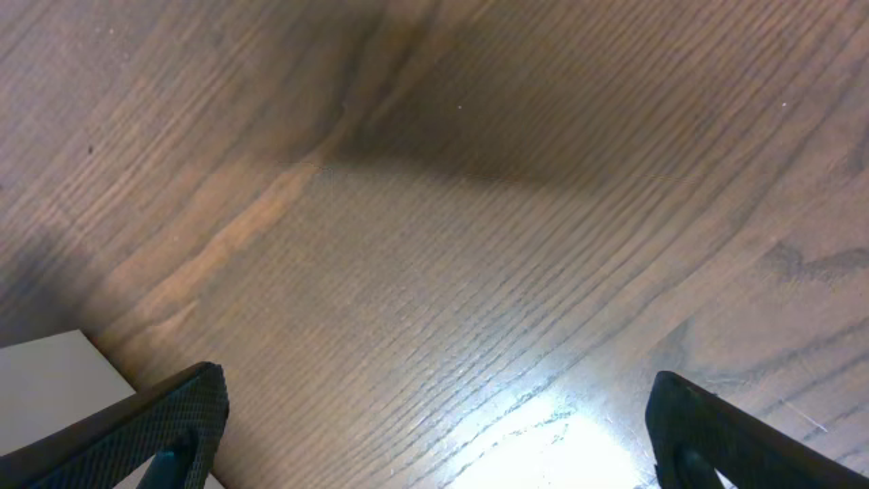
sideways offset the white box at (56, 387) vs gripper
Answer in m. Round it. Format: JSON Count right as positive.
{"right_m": -0.20}
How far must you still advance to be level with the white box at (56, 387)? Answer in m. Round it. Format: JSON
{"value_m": 0.10}
